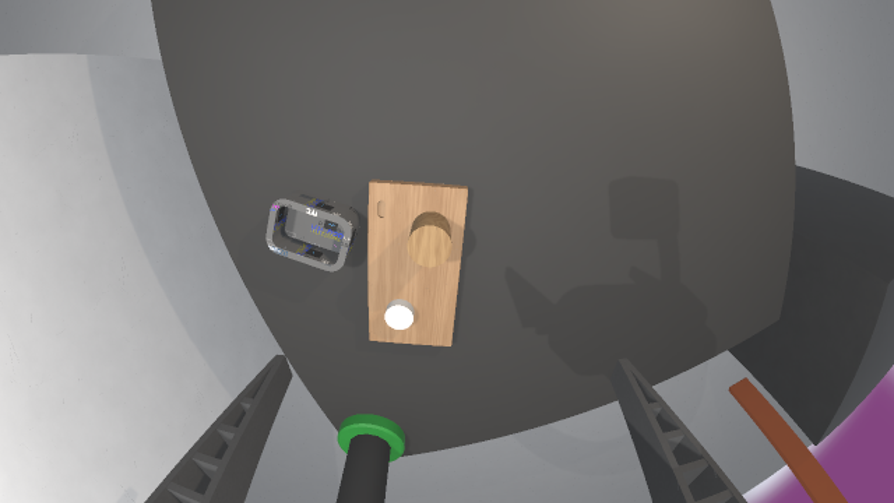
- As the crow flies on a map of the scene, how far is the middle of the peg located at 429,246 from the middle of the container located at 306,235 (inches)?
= 4
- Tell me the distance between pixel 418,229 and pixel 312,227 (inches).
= 5
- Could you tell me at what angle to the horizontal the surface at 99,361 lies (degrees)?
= 90
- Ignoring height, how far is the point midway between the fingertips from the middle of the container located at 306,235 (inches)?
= 5
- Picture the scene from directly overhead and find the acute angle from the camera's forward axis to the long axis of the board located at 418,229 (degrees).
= 8
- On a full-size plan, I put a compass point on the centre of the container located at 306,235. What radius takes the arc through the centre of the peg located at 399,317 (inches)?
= 4
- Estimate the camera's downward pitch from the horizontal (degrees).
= 69
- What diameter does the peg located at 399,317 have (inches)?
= 1
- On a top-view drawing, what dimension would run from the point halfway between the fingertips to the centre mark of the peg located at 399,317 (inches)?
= 5
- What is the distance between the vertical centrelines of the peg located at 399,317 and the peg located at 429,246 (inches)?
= 3
